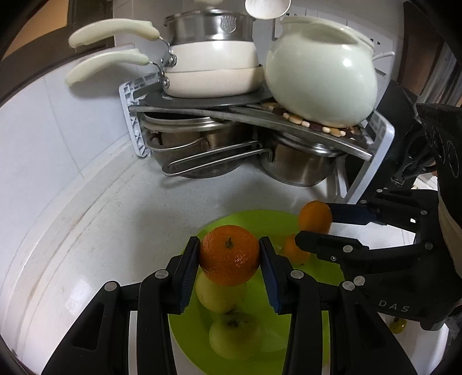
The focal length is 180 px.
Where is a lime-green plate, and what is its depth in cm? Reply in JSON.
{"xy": [190, 327], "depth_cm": 13.7}
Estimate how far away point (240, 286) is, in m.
0.148
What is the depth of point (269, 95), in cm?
22.4
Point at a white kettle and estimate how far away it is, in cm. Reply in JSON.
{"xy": [320, 73], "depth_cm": 12.7}
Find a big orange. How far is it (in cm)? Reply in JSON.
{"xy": [230, 250], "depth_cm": 9.7}
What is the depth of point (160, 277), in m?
0.073
